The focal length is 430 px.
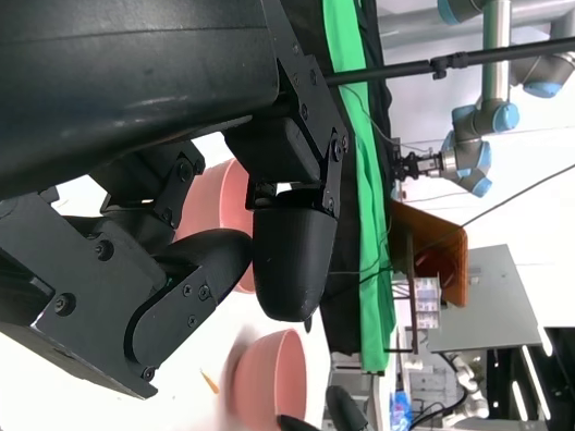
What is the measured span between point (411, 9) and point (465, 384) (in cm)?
214.1

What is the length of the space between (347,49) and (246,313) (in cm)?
58.3

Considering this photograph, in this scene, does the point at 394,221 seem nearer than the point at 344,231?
No

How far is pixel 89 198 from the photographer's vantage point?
272mm

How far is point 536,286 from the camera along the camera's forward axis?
97.96 inches

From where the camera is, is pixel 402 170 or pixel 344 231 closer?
pixel 344 231

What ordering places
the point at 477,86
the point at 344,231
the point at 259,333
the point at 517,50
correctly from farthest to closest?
1. the point at 477,86
2. the point at 344,231
3. the point at 517,50
4. the point at 259,333

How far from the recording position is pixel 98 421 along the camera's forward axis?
10.37 inches

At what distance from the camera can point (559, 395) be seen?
179.52 inches

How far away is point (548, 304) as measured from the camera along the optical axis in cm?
253.3

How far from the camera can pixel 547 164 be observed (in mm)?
2127

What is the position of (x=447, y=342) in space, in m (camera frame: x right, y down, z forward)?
(0.565, 0.450, 1.524)

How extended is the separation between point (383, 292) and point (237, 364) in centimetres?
73.1

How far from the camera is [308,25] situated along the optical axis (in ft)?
2.630

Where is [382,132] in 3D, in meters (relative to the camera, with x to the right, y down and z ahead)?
(0.283, -0.248, 1.282)

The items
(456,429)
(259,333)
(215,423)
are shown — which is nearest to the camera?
(215,423)

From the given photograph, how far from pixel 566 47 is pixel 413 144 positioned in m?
1.434

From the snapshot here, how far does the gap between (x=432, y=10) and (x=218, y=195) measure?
1.646 m

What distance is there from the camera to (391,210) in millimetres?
1374

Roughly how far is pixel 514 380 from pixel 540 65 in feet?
13.633

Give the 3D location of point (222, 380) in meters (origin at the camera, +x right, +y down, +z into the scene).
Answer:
(-0.065, 0.165, 0.429)

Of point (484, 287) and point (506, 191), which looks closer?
point (484, 287)

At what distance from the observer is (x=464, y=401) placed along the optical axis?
8.716 feet
